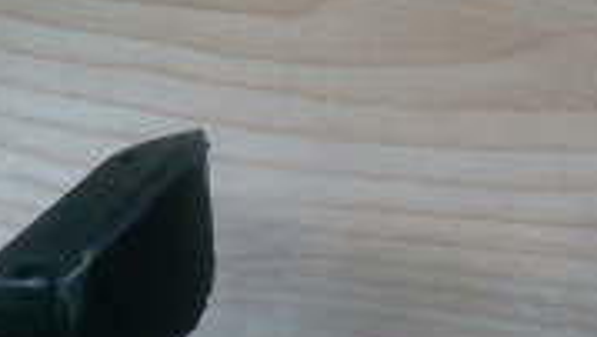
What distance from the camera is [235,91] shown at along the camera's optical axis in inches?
6.28

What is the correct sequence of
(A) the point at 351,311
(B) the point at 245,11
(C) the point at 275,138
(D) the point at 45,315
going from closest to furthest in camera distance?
(D) the point at 45,315 → (A) the point at 351,311 → (C) the point at 275,138 → (B) the point at 245,11

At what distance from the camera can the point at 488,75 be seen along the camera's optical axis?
158mm

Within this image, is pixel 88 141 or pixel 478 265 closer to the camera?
pixel 478 265

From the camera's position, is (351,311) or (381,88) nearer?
(351,311)

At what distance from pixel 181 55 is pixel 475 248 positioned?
0.08 meters

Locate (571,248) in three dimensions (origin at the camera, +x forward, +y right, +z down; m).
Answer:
(0.130, 0.051, 0.015)

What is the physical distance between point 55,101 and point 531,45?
0.345 feet

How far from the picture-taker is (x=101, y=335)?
0.236ft

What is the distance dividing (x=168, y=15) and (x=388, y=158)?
6.6cm

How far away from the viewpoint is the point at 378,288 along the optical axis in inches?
5.06

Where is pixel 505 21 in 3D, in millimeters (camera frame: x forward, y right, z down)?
(168, 50, -35)

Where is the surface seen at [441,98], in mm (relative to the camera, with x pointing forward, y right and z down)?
(155, 31, -15)

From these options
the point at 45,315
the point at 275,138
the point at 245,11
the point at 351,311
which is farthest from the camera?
the point at 245,11

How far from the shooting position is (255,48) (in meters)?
0.17

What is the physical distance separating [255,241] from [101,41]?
6.5 cm

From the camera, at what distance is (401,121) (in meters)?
0.15

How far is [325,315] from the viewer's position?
126mm

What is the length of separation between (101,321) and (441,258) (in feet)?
0.24

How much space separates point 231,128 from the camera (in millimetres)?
153

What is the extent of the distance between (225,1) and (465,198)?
0.255ft

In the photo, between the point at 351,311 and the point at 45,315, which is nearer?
the point at 45,315

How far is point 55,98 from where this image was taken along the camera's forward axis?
0.16 meters
